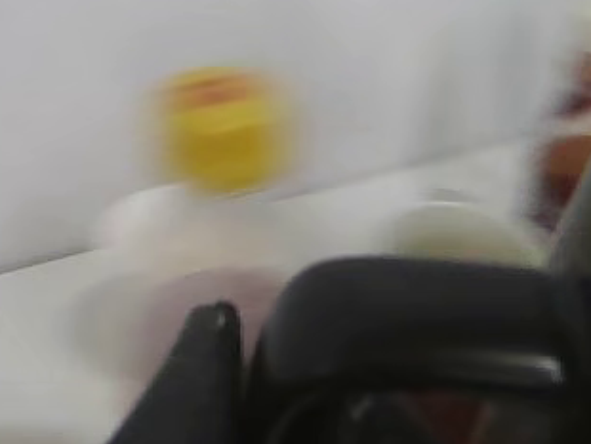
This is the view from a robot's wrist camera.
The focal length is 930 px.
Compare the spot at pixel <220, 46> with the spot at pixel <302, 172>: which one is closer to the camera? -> The spot at pixel <220, 46>.
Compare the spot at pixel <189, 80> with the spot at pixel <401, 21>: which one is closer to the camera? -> The spot at pixel <189, 80>.
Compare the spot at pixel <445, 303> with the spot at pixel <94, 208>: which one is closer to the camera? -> The spot at pixel <445, 303>.
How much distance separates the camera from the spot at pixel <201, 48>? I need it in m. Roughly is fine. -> Approx. 0.49 meters.
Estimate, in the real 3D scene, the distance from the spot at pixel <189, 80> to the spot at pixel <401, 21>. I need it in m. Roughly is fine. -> Approx. 0.34 meters.
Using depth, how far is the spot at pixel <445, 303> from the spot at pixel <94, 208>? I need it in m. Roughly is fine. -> Approx. 0.44 meters.
